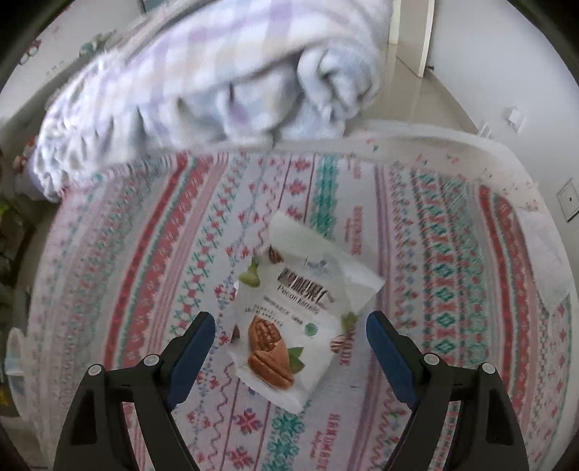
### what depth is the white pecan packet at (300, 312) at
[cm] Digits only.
12.3

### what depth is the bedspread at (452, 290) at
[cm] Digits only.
12.5

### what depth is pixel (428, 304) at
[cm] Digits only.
12.4

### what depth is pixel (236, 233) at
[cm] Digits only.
16.0

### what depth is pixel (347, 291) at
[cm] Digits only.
12.5

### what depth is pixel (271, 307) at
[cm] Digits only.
12.7

